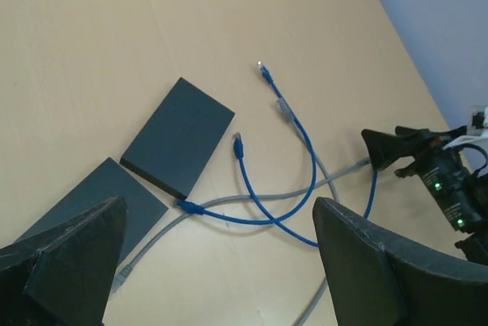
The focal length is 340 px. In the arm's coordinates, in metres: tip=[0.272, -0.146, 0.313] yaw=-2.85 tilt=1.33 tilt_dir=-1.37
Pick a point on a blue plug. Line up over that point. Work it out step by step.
Blue plug: at (189, 206)
Where the gripper would land: (134, 278)
Offset right in the picture ≈ 0.058 m
Offset up in the picture ≈ 0.091 m
Picture right, in the arm's axes = (cos(yaw), sin(yaw)) = (cos(-2.85), sin(-2.85)) = (-0.958, -0.287)
Picture up, in the arm's axes = (-sin(yaw), cos(yaw)) = (0.287, -0.958)
Move = offset right × picture right + offset up × picture up = 0.058 × (-0.958, -0.287) + 0.091 × (0.287, -0.958) = (-0.029, -0.104) m
Target = tip + move = (0.272, -0.146) + (-0.029, -0.104) = (0.243, -0.250) m
Length of the move = √((-0.029)² + (-0.104)²) = 0.108 m
Lined up already (within 0.02 m)? 0.108 ≥ 0.02, so no
